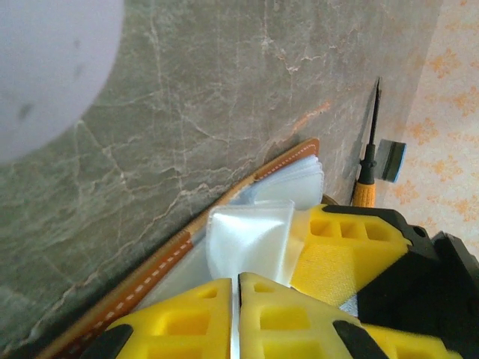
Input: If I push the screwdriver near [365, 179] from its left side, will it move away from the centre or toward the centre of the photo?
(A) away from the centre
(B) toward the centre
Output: A
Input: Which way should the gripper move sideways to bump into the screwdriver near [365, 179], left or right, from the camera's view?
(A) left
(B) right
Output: B
